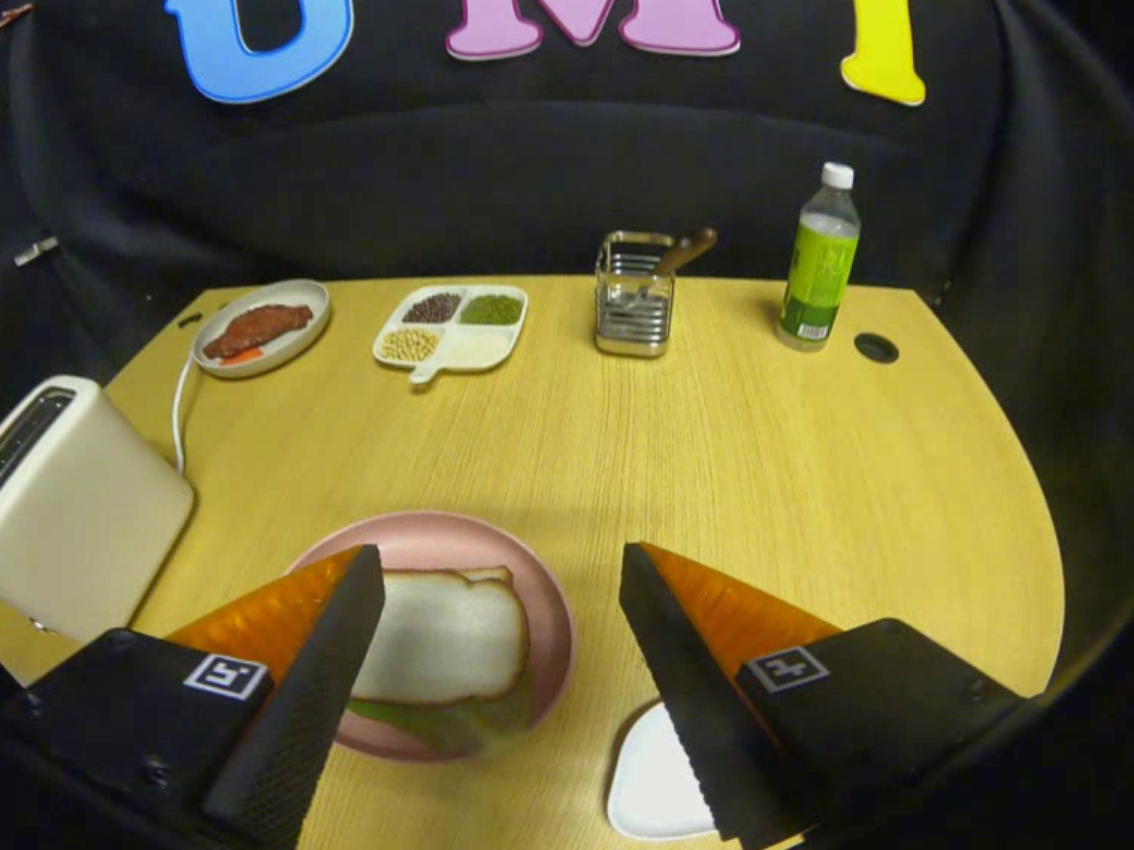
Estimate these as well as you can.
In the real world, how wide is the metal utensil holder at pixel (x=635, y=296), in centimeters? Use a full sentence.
The true width of the metal utensil holder at pixel (x=635, y=296) is 7.3 cm.
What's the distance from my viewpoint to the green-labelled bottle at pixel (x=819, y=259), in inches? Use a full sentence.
From where the picture was taken, the green-labelled bottle at pixel (x=819, y=259) is about 14.6 in away.
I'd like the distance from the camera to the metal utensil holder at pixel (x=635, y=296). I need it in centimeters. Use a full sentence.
The distance between the lens and the metal utensil holder at pixel (x=635, y=296) is 43.9 cm.
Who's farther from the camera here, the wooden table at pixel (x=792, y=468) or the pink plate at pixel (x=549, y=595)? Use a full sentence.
When the wooden table at pixel (x=792, y=468) and the pink plate at pixel (x=549, y=595) are compared by camera distance, the farther is the wooden table.
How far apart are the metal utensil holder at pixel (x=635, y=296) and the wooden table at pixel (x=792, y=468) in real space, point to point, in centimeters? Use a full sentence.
The metal utensil holder at pixel (x=635, y=296) and the wooden table at pixel (x=792, y=468) sit about 22.4 cm from each other.
